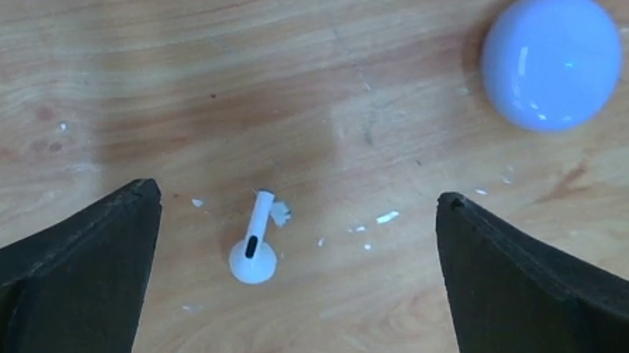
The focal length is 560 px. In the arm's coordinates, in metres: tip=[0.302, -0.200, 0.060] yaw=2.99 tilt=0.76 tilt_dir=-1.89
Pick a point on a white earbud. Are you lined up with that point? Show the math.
White earbud: at (255, 246)
Going straight down, the gripper lands at: (272, 165)
Offset right in the picture ≈ -0.006 m
Offset up in the picture ≈ -0.025 m
Picture right, in the arm's axes = (cos(yaw), sin(yaw)) = (cos(2.99), sin(2.99)) = (-0.989, 0.151)
Picture up, in the arm's axes = (-sin(yaw), cos(yaw)) = (-0.151, -0.989)
Move = offset right * picture right + offset up * picture up = -0.006 * (-0.989, 0.151) + (-0.025) * (-0.151, -0.989) = (0.010, 0.024) m
Goal = tip + move = (0.302, -0.200) + (0.010, 0.024) = (0.312, -0.176) m
Distance to move = sqrt(0.010^2 + 0.024^2) = 0.026 m
Lined up (within 0.02 m)? 0.026 >= 0.02, so no
